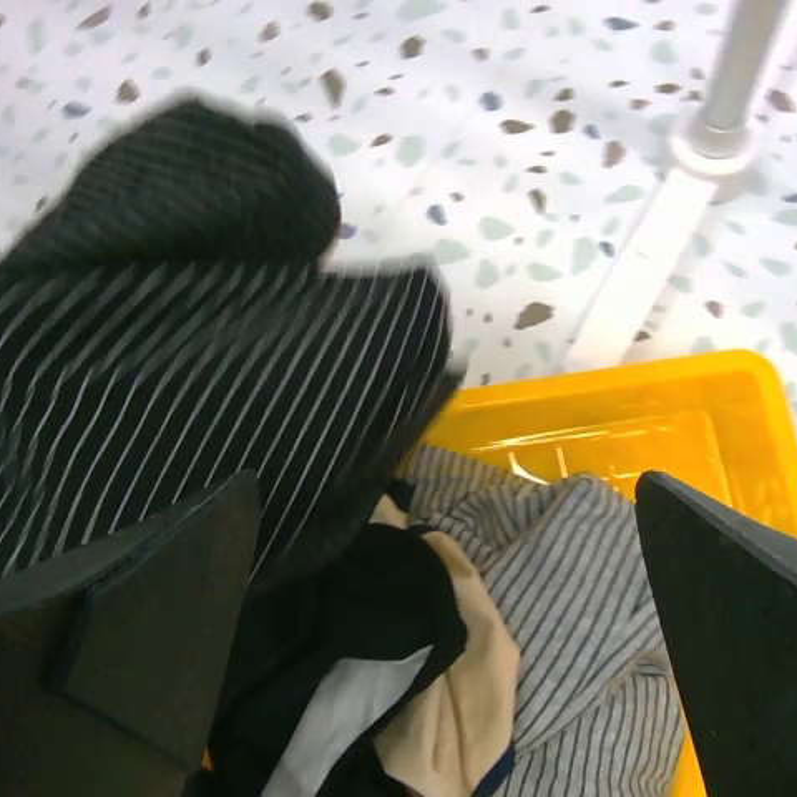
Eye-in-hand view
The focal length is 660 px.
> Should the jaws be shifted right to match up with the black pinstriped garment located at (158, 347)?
no
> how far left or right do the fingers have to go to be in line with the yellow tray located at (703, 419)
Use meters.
right: 0.142
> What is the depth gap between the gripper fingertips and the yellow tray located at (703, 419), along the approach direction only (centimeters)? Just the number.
14.9
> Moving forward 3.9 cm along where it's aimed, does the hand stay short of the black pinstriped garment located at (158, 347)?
no
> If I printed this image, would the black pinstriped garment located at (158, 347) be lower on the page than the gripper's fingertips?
no
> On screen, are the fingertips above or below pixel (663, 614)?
above
